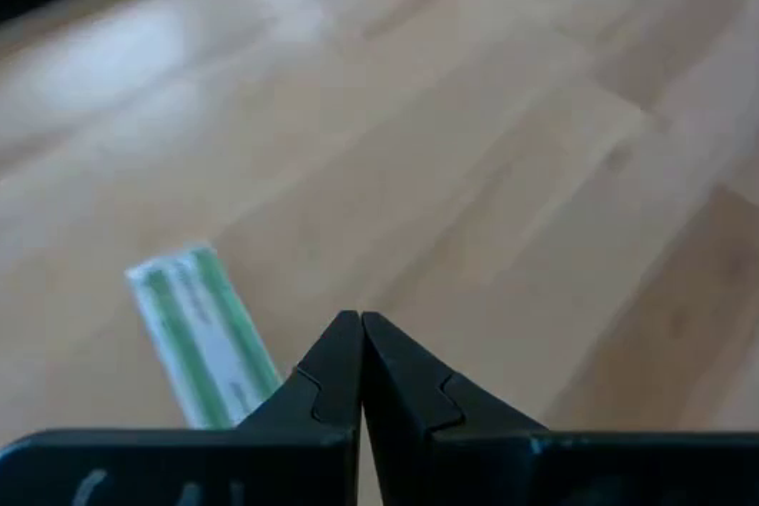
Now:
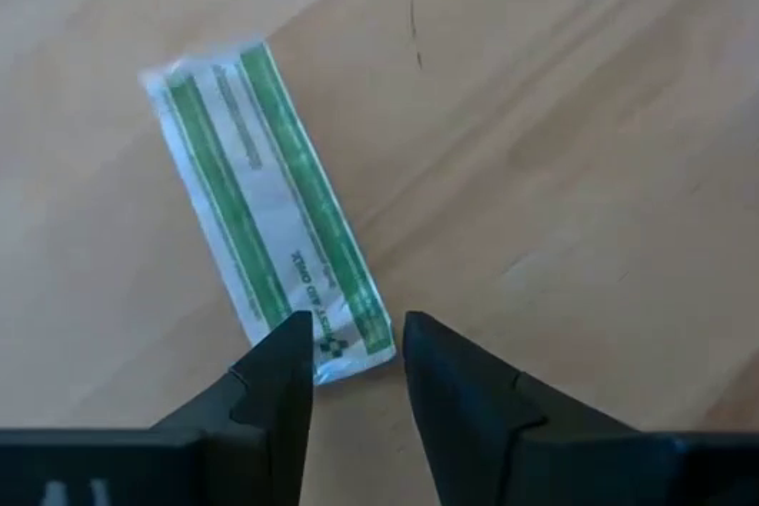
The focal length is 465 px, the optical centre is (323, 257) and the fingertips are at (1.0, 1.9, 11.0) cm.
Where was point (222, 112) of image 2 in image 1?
[182, 289]
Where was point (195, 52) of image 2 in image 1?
[161, 253]
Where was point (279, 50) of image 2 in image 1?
[221, 250]
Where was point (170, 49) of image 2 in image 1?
[146, 252]
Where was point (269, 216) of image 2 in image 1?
[215, 356]
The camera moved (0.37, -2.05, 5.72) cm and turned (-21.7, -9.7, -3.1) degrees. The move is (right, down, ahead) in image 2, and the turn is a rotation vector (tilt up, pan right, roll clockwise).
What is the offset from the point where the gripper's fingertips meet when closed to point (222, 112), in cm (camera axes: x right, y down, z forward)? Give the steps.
Match in image 1: (182, 289)
Lens distortion: small
Without the rotation = (182, 289) rotated by (21.7, 9.7, 3.1) degrees = (264, 104)
Disparity in x = 264 - 222 = 42 px
Pixels from centre = 264 - 323 = -59 px
Depth = (focal length · move right - pixels from centre · move ahead) / disparity = (465 · 0.37 - (-59) · 5.72) / 42 = (172.05 - (-337.48)) / 42 = 509.53 / 42 = 12.1 cm
Right of the camera = (x - centre x) · depth / focal length = (222 - 323) · 12.1 / 465 = -2.6 cm
Down from the camera = (y - centre y) · depth / focal length = (112 - 257) · 12.1 / 465 = -3.8 cm
Offset = (right, down, depth) - fingertips = (-2.6, -3.8, 12.1) - (1.0, 1.9, 11.0) = (-3.6, -5.7, 1.1) cm
Would closing now pinch that exact spot? no
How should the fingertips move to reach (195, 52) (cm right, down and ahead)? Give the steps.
Match in image 1: (161, 253)
Lens distortion: small
Without the rotation = (161, 253) rotated by (21.7, 9.7, 3.1) degrees = (242, 64)
Disparity in x = 242 - 195 = 47 px
Pixels from centre = 242 - 323 = -81 px
Depth = (focal length · move right - pixels from centre · move ahead) / disparity = (465 · 0.37 - (-81) · 5.72) / 47 = (172.05 - (-463.32)) / 47 = 635.37 / 47 = 13.5 cm
Right of the camera = (x - centre x) · depth / focal length = (195 - 323) · 13.5 / 465 = -3.7 cm
Down from the camera = (y - centre y) · depth / focal length = (52 - 257) · 13.5 / 465 = -6.0 cm
Offset = (right, down, depth) - fingertips = (-3.7, -6.0, 13.5) - (1.0, 1.9, 11.0) = (-4.7, -7.9, 2.5) cm
Would closing now pinch that exact spot? no
